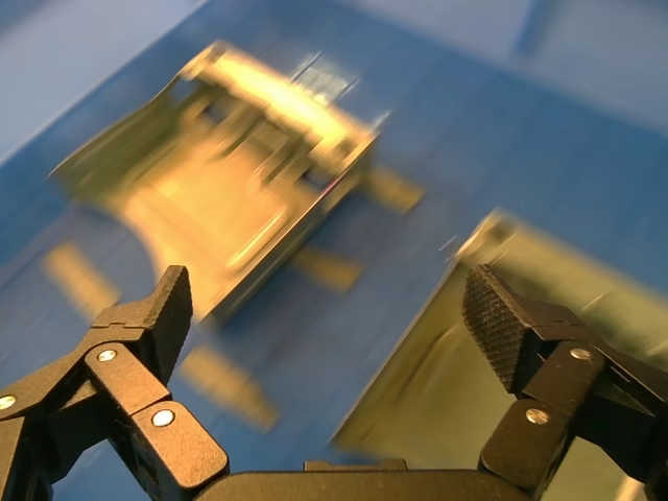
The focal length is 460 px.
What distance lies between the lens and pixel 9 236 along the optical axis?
22.1 cm

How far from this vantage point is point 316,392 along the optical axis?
18.5 centimetres

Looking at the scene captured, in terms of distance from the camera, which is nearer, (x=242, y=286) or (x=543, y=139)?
(x=242, y=286)

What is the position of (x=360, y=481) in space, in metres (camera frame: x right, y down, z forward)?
(0.004, 0.033, 0.065)

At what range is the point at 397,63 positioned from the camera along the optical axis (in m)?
0.27

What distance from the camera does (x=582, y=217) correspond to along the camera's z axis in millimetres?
224

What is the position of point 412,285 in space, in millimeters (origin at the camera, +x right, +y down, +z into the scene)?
(35, 16, 208)

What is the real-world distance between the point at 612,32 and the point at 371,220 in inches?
5.71

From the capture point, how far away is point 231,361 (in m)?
0.19

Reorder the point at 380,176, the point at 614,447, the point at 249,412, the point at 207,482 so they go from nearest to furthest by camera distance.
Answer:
the point at 207,482 < the point at 614,447 < the point at 249,412 < the point at 380,176

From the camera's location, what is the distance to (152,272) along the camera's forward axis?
210mm

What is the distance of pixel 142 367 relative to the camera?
9.3cm

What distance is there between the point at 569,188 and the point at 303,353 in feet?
0.51

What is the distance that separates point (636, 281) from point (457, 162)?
0.317 ft

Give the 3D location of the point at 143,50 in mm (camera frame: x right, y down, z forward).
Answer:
(-122, -128, 282)

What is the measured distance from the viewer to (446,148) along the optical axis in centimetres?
24.3

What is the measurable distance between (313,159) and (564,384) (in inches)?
6.02

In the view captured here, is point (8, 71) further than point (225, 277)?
Yes

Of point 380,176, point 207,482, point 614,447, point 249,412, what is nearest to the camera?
point 207,482

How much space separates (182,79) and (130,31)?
80 millimetres

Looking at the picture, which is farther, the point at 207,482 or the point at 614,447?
the point at 614,447

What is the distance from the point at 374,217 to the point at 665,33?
15.2 cm

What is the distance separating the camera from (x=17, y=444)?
7.4 centimetres
